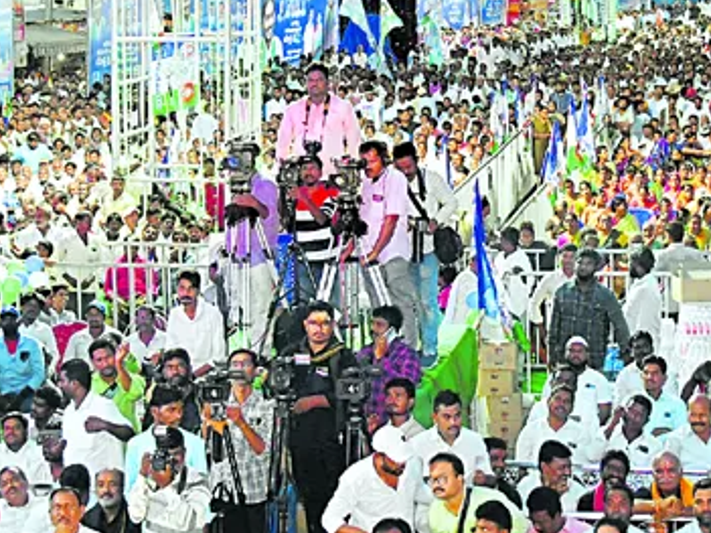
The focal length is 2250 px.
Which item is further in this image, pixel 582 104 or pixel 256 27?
pixel 582 104

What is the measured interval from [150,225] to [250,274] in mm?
5251

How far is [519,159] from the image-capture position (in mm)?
29277

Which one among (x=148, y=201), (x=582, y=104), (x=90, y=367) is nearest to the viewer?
(x=90, y=367)

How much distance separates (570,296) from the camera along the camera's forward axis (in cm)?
1580

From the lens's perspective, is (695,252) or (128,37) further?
(128,37)

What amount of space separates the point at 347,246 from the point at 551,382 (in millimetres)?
1568

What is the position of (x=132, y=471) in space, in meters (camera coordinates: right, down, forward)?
(-1.17, 1.08, 11.82)

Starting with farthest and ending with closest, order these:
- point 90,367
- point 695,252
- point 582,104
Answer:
1. point 582,104
2. point 695,252
3. point 90,367

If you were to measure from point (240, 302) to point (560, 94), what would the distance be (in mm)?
20476

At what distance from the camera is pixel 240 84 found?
24656 millimetres

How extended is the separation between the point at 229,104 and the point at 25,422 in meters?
9.69

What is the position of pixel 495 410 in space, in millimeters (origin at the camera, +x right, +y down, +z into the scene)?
(967, 995, 15562)

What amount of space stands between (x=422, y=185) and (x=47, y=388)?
9.58 ft

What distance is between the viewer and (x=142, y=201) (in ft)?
74.1

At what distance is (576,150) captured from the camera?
26.9m

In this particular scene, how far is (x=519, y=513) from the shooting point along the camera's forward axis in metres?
11.2

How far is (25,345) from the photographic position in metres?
15.3

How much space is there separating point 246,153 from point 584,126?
13.7m

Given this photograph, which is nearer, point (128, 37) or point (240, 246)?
point (240, 246)

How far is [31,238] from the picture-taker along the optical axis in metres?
19.7

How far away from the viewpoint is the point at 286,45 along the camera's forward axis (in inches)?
1706

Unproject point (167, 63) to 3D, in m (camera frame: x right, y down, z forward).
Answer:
(-2.03, -2.19, 24.35)
